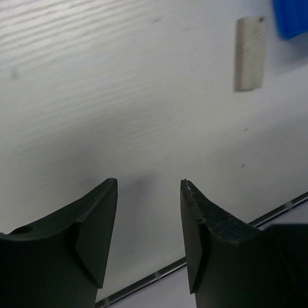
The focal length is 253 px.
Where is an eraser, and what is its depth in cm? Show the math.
Location: (251, 44)
Endpoints: (249, 89), (251, 16)
Span in pixels = √((251 - 249)² + (89 - 16)²) = 73 px
Actual span ≈ 5.4 cm
Distance from the camera = focal length × actual span / span in pixels = 253 × 5.4 / 73 = 18.7 cm
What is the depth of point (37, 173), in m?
0.183
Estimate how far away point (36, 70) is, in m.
0.164
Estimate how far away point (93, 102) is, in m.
0.181
